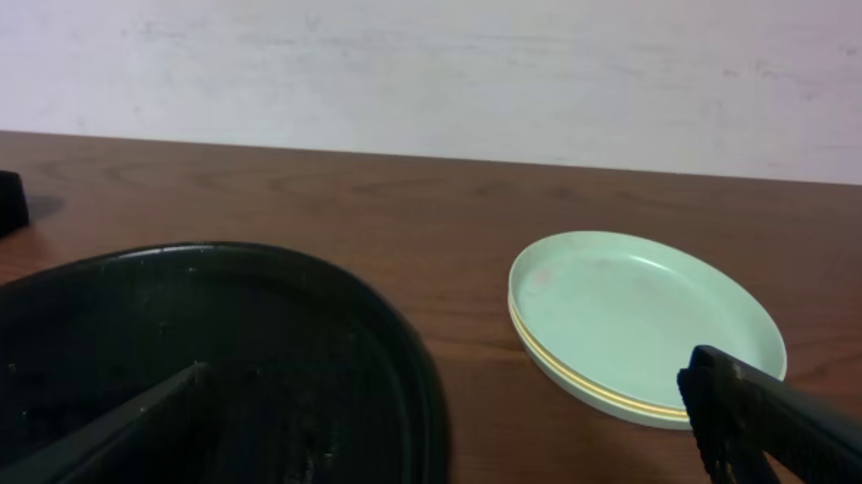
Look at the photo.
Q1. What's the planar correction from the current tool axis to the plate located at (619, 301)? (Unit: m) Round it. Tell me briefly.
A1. Go 0.14 metres to the right and 0.14 metres down.

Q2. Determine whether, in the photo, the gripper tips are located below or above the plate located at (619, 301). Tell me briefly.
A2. In the photo, the gripper tips are below the plate located at (619, 301).

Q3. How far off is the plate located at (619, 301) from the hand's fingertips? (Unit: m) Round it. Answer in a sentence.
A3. The gap between the jaw tips and the plate located at (619, 301) is about 0.31 metres.

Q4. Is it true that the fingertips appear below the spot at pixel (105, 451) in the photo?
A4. No.

